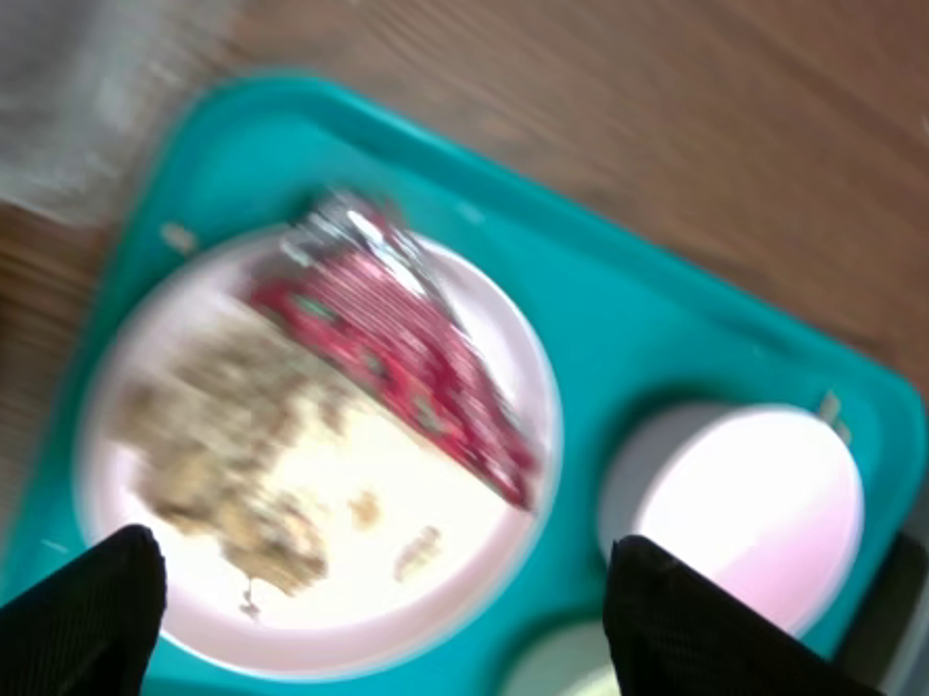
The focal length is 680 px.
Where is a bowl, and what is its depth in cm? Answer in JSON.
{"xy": [731, 483], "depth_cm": 31.4}
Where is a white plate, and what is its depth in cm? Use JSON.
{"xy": [340, 644], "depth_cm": 29.3}
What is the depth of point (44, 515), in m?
0.256
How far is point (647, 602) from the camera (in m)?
0.081
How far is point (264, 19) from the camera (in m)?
0.246
